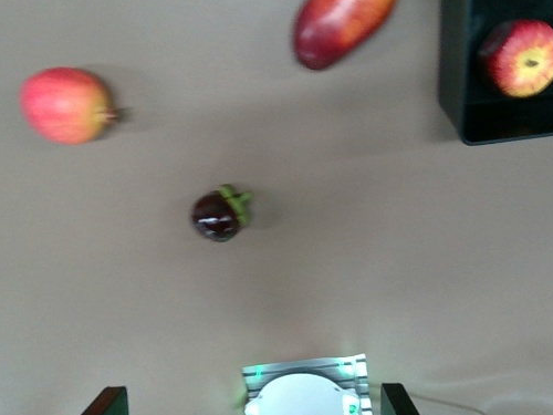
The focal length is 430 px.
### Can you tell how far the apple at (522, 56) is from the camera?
39.5 centimeters.

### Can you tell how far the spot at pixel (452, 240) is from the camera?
55.1 centimeters.

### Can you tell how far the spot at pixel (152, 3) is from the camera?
44.1 centimeters.

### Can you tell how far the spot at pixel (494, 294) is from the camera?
58.7 centimeters.

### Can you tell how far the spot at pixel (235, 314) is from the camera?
62.0 centimeters.

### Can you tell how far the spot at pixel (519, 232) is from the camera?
54.3 centimeters.

